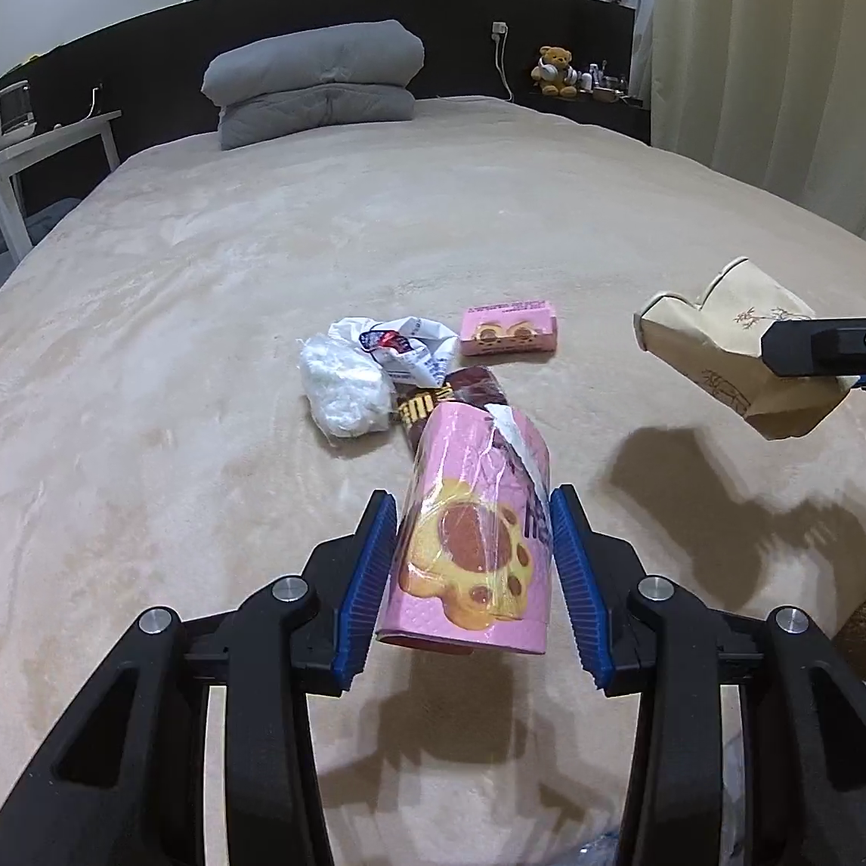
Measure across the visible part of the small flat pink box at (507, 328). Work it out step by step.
True span ≈ 3.3 cm
Edge pixels: (506, 304), (509, 354)
Span in the image = sqrt((509 - 506)^2 + (354 - 304)^2) = 50 px
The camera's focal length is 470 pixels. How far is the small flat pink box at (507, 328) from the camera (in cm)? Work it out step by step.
Depth = focal length * true span / span in the image = 470 * 3.3 / 50 = 31.0 cm
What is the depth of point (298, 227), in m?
0.472
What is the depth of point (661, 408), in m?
0.264
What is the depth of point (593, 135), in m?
1.016
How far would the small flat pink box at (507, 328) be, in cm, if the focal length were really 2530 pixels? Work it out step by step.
Depth = focal length * true span / span in the image = 2530 * 3.3 / 50 = 167.0 cm
